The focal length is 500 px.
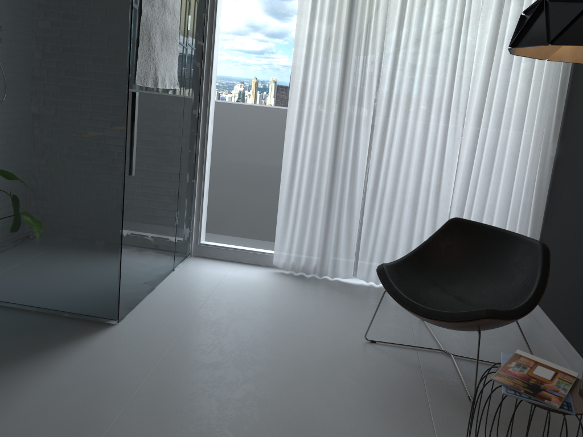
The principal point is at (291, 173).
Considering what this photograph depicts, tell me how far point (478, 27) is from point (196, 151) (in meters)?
2.16

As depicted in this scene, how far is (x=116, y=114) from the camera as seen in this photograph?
8.48 feet

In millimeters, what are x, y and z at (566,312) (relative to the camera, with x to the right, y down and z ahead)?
(1617, 816, 2961)

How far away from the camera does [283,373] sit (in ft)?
8.06

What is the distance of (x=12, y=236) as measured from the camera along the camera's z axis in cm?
278

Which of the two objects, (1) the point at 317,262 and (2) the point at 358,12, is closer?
(2) the point at 358,12

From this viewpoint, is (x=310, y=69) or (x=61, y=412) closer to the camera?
(x=61, y=412)

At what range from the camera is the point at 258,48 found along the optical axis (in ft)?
12.1

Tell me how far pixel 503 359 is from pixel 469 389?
0.68 m

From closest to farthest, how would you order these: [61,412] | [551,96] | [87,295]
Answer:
1. [61,412]
2. [87,295]
3. [551,96]

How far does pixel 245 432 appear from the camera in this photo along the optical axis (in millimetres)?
2018

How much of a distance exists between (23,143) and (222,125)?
1462mm

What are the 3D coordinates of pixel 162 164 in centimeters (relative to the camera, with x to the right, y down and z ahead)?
(-80, -6, 314)

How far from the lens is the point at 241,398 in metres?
2.23

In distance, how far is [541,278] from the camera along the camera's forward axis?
2.57m

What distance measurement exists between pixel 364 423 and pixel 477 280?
1153 mm

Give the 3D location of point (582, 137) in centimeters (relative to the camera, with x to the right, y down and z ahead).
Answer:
(175, -22, 302)

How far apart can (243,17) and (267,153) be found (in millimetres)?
1011

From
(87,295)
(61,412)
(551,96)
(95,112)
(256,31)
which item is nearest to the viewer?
(61,412)

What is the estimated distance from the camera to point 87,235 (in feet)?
8.90

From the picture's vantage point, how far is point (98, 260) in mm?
2727

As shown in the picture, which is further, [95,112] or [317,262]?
[317,262]

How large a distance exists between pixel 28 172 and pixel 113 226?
1.79 feet
